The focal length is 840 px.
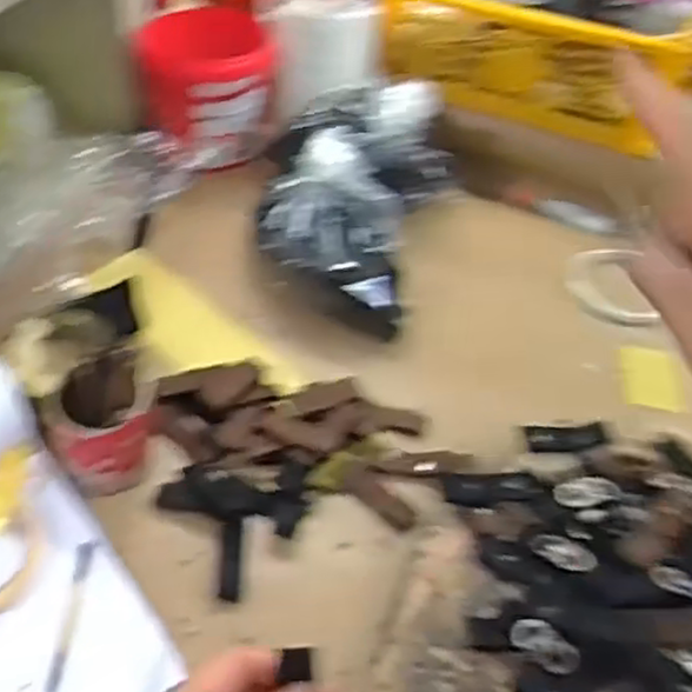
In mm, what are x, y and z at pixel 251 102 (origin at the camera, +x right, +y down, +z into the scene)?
(-99, -248, 831)

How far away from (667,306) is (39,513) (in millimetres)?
409

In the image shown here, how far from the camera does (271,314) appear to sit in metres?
0.72

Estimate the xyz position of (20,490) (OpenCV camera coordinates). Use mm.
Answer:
(-221, 96, 550)

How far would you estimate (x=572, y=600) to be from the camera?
1.790ft

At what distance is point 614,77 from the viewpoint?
79.1 centimetres

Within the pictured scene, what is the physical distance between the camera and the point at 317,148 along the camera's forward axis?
70.0 cm

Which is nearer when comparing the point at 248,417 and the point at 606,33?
the point at 248,417

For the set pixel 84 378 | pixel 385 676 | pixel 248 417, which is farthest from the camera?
pixel 248 417

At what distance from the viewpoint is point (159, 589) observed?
54.1 cm

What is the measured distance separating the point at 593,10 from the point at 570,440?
1.411 feet

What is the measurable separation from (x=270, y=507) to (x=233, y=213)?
324mm

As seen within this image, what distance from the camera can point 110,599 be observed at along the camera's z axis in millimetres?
518

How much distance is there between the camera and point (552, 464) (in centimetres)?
60.7

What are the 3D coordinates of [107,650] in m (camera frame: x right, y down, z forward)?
(-0.144, 0.178, 0.499)

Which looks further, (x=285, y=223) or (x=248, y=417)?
(x=285, y=223)

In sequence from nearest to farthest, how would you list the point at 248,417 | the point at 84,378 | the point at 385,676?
the point at 385,676 → the point at 84,378 → the point at 248,417

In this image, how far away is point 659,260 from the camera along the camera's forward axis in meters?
0.32

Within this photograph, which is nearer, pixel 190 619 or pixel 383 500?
pixel 190 619

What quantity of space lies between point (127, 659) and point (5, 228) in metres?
0.41

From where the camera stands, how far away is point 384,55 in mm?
843

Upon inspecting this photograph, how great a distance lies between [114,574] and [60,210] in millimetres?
379

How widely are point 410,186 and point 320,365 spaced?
0.694 feet
